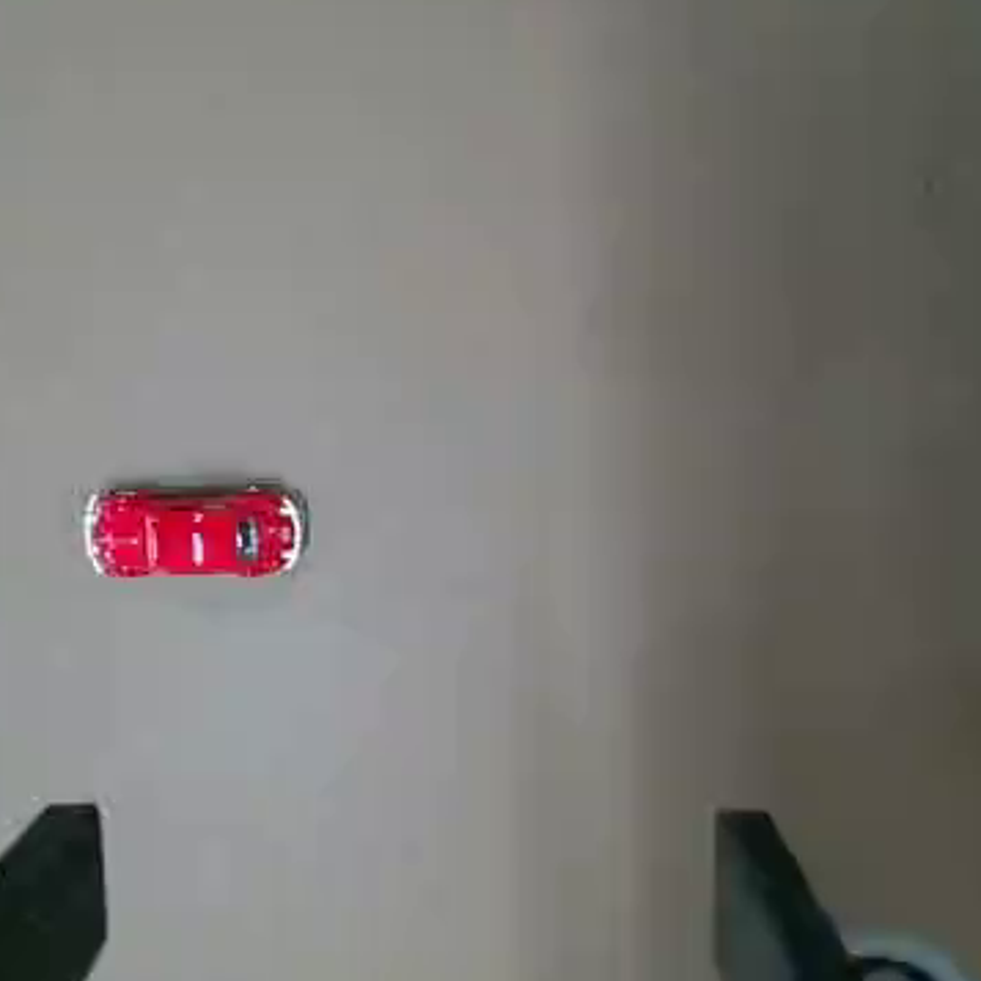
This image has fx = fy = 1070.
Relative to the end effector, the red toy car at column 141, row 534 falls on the left.
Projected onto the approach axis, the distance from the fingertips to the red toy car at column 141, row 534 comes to 40.6 centimetres.
